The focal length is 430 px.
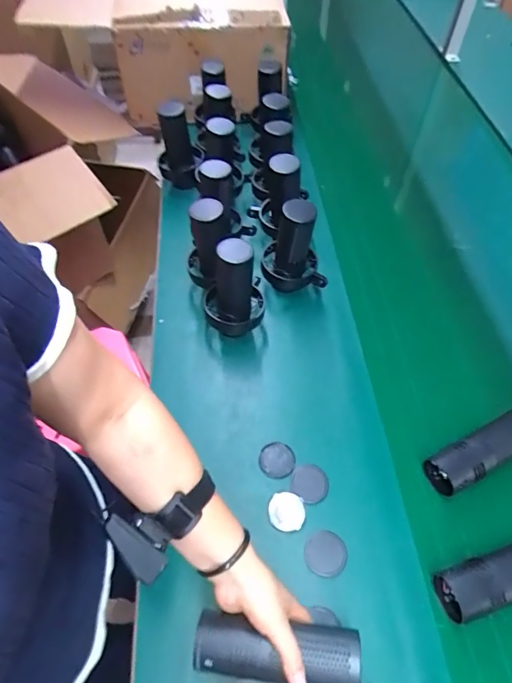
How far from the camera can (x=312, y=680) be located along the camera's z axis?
418mm

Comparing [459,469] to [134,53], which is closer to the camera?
[459,469]

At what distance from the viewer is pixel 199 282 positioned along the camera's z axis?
73.4 centimetres

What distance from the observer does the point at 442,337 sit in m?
1.05

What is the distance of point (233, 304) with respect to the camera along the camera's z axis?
2.279ft

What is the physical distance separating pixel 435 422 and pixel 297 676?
0.84 m

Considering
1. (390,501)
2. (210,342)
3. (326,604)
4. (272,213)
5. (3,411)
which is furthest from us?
(272,213)

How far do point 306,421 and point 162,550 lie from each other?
0.30 metres

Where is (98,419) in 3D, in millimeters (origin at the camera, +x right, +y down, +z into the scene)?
(-131, 65, 362)

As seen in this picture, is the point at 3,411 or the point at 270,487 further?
the point at 270,487

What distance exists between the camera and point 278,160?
74.8cm

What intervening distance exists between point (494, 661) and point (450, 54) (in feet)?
5.20

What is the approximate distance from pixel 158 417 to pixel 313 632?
270 mm

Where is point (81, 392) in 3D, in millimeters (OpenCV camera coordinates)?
(-133, 39, 330)

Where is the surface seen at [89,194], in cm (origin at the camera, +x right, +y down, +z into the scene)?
(-37.2, -32.8, 97.1)

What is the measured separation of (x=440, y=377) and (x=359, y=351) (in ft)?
1.62

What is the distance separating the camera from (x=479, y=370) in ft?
3.40

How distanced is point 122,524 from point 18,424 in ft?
0.65

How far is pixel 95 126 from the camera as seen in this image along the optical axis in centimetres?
119.2

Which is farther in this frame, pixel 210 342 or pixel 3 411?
pixel 210 342

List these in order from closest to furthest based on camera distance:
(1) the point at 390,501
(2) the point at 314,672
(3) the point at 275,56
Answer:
1. (2) the point at 314,672
2. (1) the point at 390,501
3. (3) the point at 275,56

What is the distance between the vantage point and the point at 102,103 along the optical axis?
3.835 ft

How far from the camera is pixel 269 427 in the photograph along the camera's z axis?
25.17 inches
